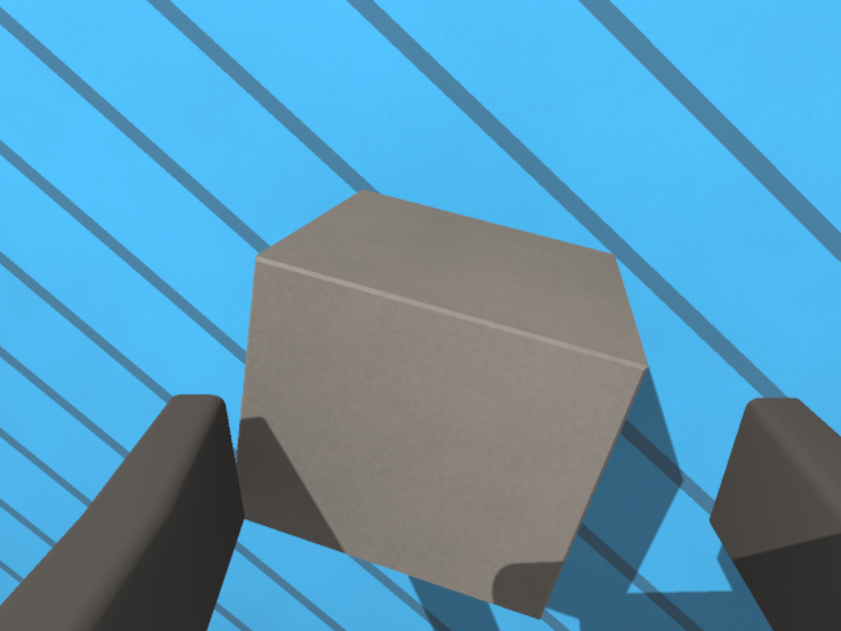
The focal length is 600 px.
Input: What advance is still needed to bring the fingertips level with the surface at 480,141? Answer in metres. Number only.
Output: 0.050
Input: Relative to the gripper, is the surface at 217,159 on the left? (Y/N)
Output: Y
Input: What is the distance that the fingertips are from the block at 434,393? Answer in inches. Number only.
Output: 0.5
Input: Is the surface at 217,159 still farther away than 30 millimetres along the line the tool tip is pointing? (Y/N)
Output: Y
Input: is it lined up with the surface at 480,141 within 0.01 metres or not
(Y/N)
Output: N
